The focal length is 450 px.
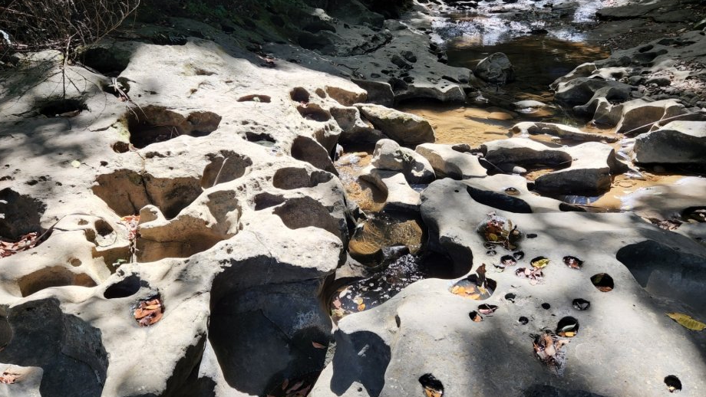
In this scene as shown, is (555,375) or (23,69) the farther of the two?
(23,69)

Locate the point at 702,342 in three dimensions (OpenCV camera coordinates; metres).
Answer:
(1.89, 0.78, 2.41)

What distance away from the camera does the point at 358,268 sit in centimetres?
384

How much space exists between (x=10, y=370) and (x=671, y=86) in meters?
8.86

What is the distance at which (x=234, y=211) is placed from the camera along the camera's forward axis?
365cm

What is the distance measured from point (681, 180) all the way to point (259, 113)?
15.7 feet

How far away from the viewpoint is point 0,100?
14.7 ft

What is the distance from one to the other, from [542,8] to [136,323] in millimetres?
16702

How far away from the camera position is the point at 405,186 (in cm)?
477

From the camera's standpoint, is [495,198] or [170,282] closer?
[170,282]

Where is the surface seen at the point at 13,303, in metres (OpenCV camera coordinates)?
(-1.98, 0.61, 2.68)

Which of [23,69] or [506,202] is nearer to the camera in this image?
[506,202]

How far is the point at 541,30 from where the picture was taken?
505 inches

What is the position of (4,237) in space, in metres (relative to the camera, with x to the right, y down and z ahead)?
(-2.64, 0.29, 3.48)

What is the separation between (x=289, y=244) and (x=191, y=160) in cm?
152

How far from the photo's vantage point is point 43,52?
523 centimetres

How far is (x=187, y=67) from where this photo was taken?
572 centimetres

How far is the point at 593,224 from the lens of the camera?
344 centimetres

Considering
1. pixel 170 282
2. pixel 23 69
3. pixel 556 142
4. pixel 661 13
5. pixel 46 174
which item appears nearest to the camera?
pixel 170 282

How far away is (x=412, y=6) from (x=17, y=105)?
12.9 metres

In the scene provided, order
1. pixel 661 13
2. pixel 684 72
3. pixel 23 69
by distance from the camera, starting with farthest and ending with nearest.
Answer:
1. pixel 661 13
2. pixel 684 72
3. pixel 23 69

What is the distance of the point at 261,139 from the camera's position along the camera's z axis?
4.59 m

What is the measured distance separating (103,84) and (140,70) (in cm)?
48
